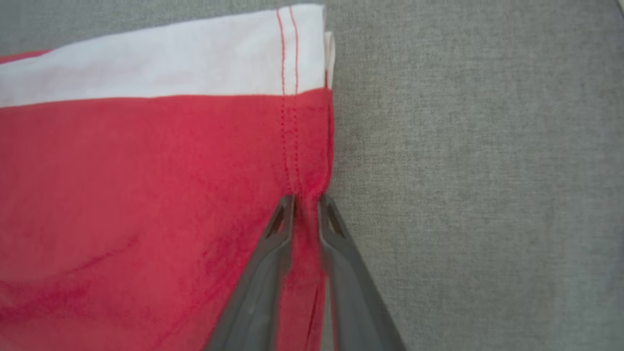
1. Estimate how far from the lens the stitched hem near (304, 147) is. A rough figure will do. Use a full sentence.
The stitched hem near (304, 147) has a depth from the camera of 10 centimeters.
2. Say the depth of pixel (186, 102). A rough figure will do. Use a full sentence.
Pixel (186, 102) lies at roughly 10 centimeters from the camera.
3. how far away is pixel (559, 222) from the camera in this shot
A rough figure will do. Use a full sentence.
Pixel (559, 222) lies at roughly 9 centimeters from the camera.
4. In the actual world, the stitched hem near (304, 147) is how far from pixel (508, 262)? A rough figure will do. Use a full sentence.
From the stitched hem near (304, 147) to pixel (508, 262) it is 9 centimeters.
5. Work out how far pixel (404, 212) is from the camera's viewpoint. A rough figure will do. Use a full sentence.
Looking through the camera, pixel (404, 212) is about 9 centimeters away.
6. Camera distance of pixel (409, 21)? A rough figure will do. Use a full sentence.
The depth of pixel (409, 21) is 10 centimeters.
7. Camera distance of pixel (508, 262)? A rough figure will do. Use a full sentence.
From the viewpoint of this photo, pixel (508, 262) is 9 centimeters away.
